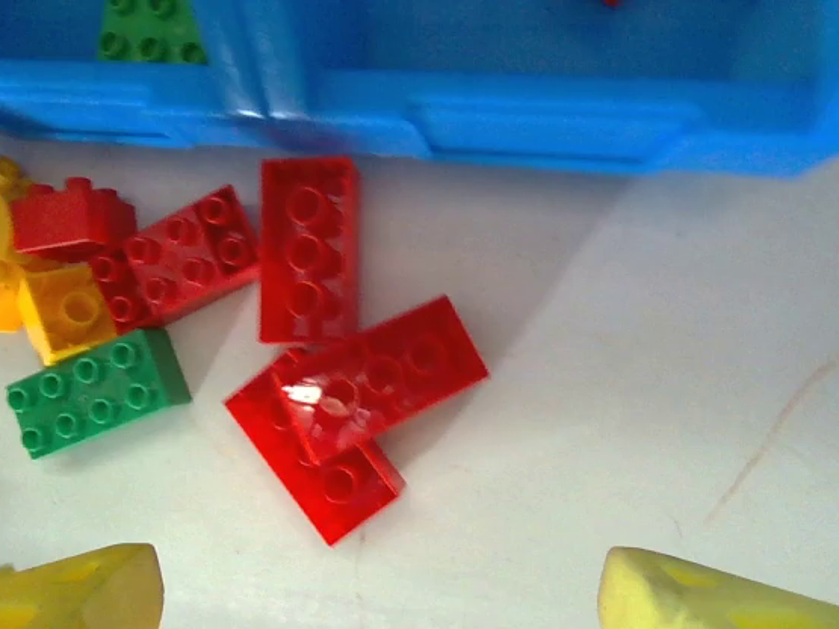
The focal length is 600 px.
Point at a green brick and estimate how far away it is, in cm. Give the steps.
Position in the image: (109, 386)
Edge pixels: (18, 420), (176, 360)
Apparent size = sqrt((176 - 18)^2 + (420 - 360)^2) = 169 px
Physical size: about 6.6 cm
Distance from the camera = focal length * physical size / apparent size = 600 * 6.6 / 169 = 23.4 cm
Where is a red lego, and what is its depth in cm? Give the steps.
Position in the image: (310, 195)
Edge pixels: (309, 342), (310, 159)
Apparent size = sqrt((310 - 309)^2 + (342 - 159)^2) = 183 px
Physical size: about 6.2 cm
Distance from the camera = focal length * physical size / apparent size = 600 * 6.2 / 183 = 20.3 cm
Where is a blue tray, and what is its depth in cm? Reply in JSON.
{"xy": [560, 83], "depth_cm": 15.5}
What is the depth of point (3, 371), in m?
0.252
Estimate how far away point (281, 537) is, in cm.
23.2
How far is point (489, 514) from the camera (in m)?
0.217
